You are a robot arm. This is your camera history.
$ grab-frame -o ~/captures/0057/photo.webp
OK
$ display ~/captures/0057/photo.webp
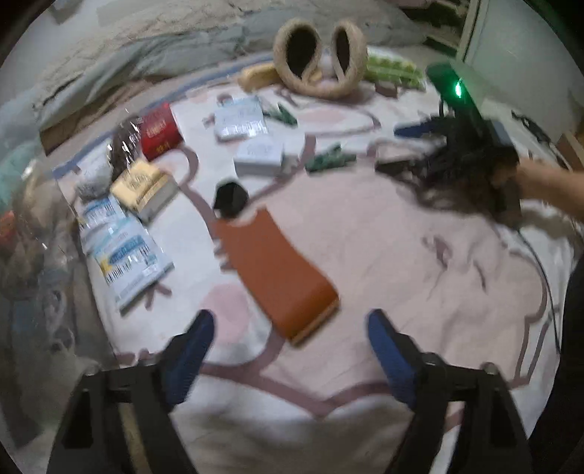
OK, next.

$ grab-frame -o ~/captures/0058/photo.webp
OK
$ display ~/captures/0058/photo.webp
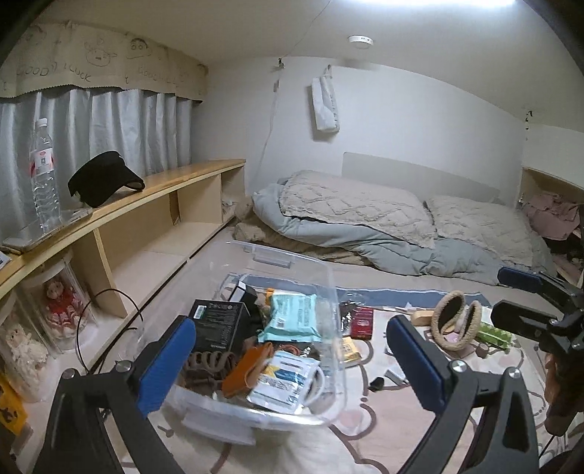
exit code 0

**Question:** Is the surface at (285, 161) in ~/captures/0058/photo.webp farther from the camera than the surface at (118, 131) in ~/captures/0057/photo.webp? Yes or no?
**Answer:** Yes

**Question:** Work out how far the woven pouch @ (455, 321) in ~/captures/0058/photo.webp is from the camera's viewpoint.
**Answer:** 21 inches

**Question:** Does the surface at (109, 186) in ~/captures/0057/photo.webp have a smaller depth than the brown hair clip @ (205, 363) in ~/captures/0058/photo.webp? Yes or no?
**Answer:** Yes

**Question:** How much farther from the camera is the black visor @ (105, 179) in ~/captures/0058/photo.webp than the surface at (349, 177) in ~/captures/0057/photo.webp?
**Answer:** 8 inches

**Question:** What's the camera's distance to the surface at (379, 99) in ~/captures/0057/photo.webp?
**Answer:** 13 inches

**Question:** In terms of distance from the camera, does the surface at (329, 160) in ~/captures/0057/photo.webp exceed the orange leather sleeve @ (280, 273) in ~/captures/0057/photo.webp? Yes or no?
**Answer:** Yes

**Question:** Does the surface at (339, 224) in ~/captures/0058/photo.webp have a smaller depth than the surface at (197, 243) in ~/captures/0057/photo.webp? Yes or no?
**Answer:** No

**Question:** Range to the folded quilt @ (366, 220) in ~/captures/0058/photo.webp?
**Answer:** 36 inches

